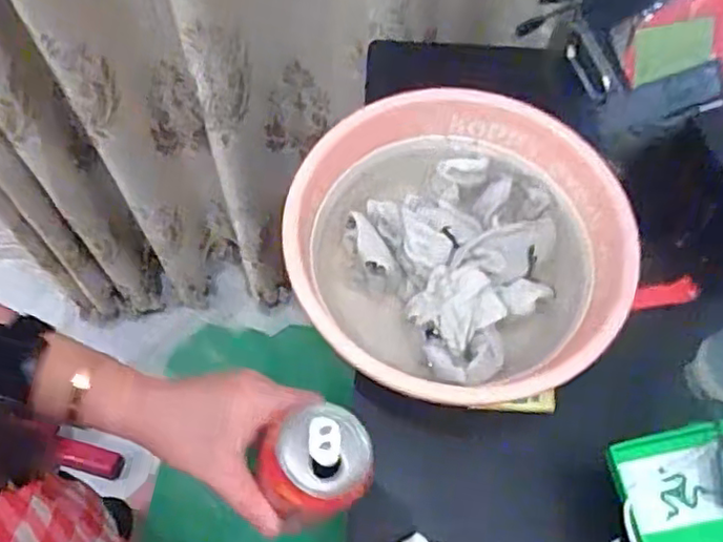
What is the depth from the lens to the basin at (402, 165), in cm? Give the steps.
Edge pixels: (281, 249), (639, 249)
Physical span across the line of sight ≈ 31.8 cm
Span in the image = 639 - 281 = 358 px
Focal length ≈ 670 px
Depth = focal length * physical span / span in the image = 670 * 31.8 / 358 = 59.5 cm
